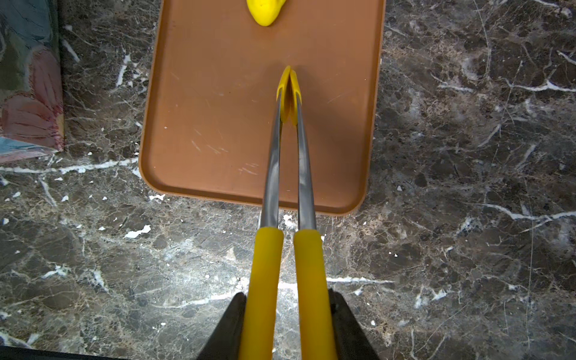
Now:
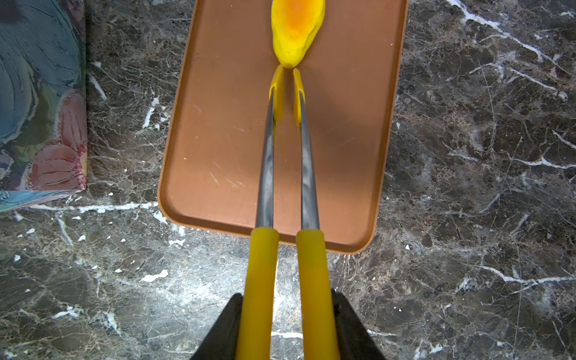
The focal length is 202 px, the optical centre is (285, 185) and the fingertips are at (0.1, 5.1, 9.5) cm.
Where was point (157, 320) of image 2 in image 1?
[143, 276]
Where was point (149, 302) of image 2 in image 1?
[134, 258]
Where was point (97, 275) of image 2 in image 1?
[82, 234]
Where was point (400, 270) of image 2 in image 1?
[393, 213]
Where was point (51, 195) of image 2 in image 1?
[26, 150]
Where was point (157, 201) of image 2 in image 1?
[136, 160]
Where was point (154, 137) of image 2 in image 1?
[128, 95]
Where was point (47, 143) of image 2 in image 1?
[18, 93]
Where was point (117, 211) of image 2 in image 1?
[97, 169]
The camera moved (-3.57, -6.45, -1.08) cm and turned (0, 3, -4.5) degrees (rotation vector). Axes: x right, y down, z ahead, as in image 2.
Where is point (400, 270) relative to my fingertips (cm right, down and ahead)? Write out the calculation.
In image 1: (393, 213)
Lens distortion: small, but non-square pixels can throw off triangulation
Depth by eye ~ 27.4 cm
Right of the camera ~ 15.6 cm
Down from the camera ~ 10.8 cm
From the fingertips = (right, down, depth) - fingertips = (15.6, 10.8, 27.4) - (0.1, 5.1, 9.5) = (15.5, 5.7, 17.9) cm
Between the fingers? no
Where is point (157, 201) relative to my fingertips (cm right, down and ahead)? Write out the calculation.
In image 1: (136, 160)
Lens distortion: small
Without the rotation = (136, 160) rotated by (0, -3, 4.5) degrees = (122, 146)
Disparity in y = 146 - 201 = -55 px
Pixels from centre = 146 - 185 = -39 px
Depth = (focal length * move down - pixels from centre * move ahead) / disparity = (202 * (-6.45) - (-39) * (-1.08)) / (-55) = (-1302.9 - 42.12) / (-55) = -1345.02 / (-55) = 24.5 cm
Right of the camera = (x - centre x) * depth / focal length = (157 - 285) * 24.5 / 202 = -15.5 cm
Down from the camera = (y - centre y) * depth / focal length = (201 - 185) * 24.5 / 202 = 1.9 cm
From the fingertips = (right, down, depth) - fingertips = (-15.5, 1.9, 24.5) - (0.1, 5.1, 9.5) = (-15.6, -3.2, 15.0) cm
Between the fingers? no
